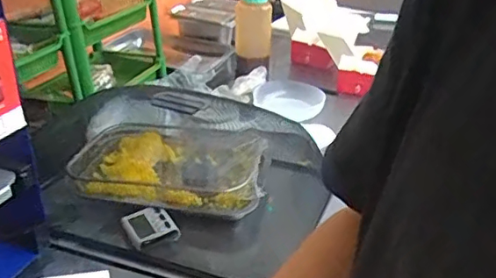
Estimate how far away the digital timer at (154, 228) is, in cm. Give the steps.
Edges: (125, 233), (173, 220)
Actual span: about 7.3 cm
Span in pixels = sqrt((173 - 125)^2 + (233 - 220)^2) = 50 px
Focal length: about 530 px
Distance from the camera = focal length * actual span / span in pixels = 530 * 7.3 / 50 = 77.4 cm
